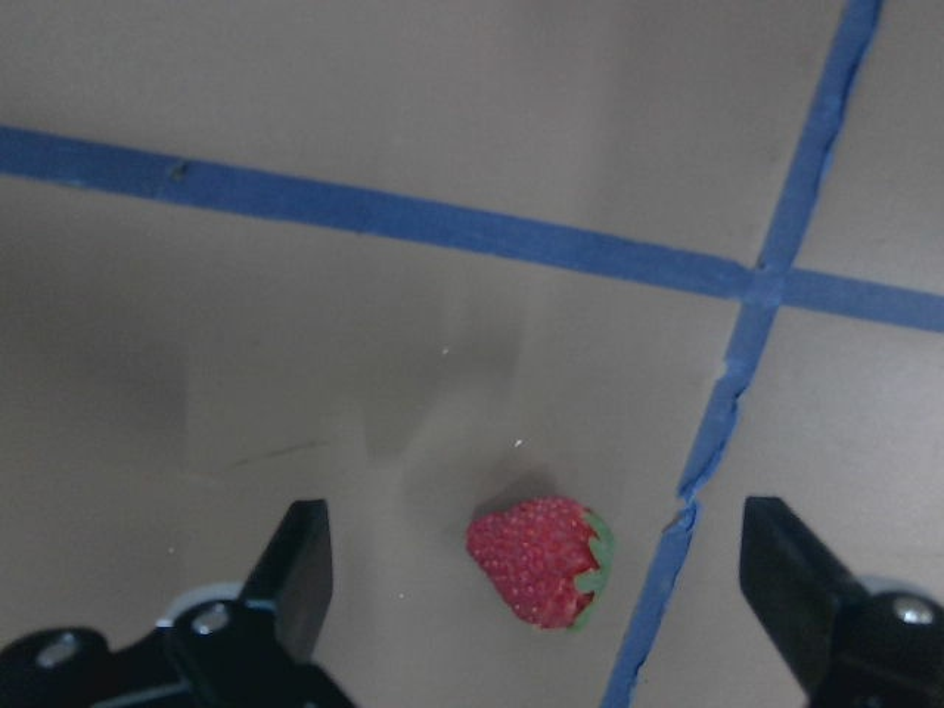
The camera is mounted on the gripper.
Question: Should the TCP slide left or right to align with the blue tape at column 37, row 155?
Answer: The answer is left.

